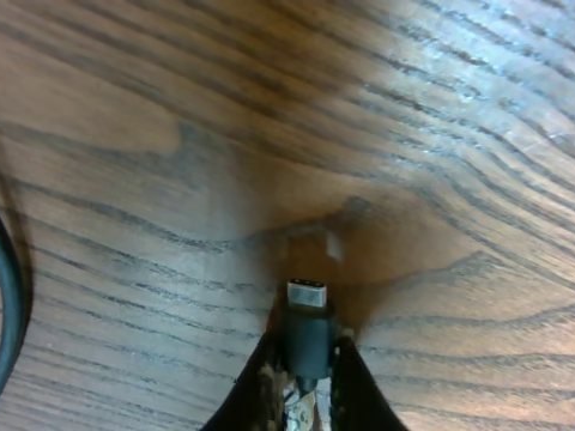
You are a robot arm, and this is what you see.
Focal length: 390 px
Input: How far do you reckon the desk near <504, 143> is from the silver-tipped plug near <306, 317> (metres)? No need to be exact.
Output: 0.05 m
Input: Which one is closer to the lens, the silver-tipped plug near <306, 317> or the spot at pixel <467, 31>, in this image?
Output: the spot at pixel <467, 31>
Input: What is the depth value of the spot at pixel <484, 271> (metres)? No need to be exact.
Output: 0.08 m
Input: Find out if the desk near <504, 143> is farther than 0.2 m from the camera
(Y/N)
Output: N
Input: Estimate how far from the lens the spot at pixel <291, 196> is. Give it in metres. No need to be exact.
Output: 0.08 m
Input: Give the depth of the spot at pixel <306, 388> relative to the camera. Give it in metres. No need to be exact.
Output: 0.09 m
Input: Please tell me the depth of the spot at pixel <436, 193> as seen from the camera. Give it in metres. No need to be exact.
Output: 0.08 m
